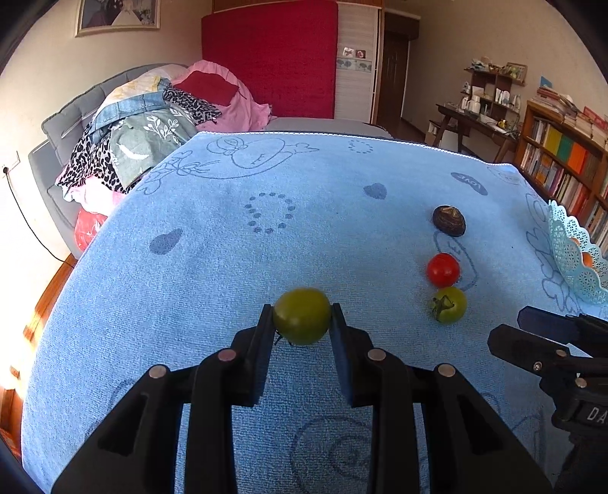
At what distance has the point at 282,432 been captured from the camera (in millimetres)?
99

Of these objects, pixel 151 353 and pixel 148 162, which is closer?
pixel 151 353

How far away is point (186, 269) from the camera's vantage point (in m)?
0.17

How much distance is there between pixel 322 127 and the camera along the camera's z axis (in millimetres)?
1721

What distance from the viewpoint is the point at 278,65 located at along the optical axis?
220.3 centimetres

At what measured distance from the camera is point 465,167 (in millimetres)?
372

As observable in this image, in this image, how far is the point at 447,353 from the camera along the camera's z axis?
0.431ft

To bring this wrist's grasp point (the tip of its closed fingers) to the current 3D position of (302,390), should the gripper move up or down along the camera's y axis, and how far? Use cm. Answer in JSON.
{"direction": "down", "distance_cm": 4.5}

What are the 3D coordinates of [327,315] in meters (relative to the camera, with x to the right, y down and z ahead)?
(0.013, 0.032, 0.111)

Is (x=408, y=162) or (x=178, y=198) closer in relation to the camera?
(x=178, y=198)

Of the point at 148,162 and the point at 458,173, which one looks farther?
the point at 148,162

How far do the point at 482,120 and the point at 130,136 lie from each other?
239.5 cm

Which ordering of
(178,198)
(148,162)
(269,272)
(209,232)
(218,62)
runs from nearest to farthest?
1. (269,272)
2. (209,232)
3. (178,198)
4. (148,162)
5. (218,62)

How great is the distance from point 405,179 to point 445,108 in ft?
8.21

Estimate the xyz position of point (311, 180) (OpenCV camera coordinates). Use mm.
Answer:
(12, -85, 272)

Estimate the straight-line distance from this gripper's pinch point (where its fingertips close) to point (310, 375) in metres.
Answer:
0.04

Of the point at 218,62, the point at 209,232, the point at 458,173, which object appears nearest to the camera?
the point at 209,232

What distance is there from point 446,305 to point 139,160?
916 millimetres

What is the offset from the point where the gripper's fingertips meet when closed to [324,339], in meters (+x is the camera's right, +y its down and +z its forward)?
(0.015, 0.021, 0.011)

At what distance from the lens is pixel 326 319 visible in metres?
0.11

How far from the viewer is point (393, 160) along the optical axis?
13.72 inches

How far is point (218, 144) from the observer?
0.37m

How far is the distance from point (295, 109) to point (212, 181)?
287.0cm

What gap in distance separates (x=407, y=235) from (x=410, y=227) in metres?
0.02

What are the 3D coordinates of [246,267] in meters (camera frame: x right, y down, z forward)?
(-0.043, 0.013, 0.179)

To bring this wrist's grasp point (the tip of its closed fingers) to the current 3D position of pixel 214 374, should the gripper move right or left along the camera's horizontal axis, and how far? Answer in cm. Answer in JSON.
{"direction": "left", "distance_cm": 2.9}

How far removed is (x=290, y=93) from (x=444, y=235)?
296.7cm
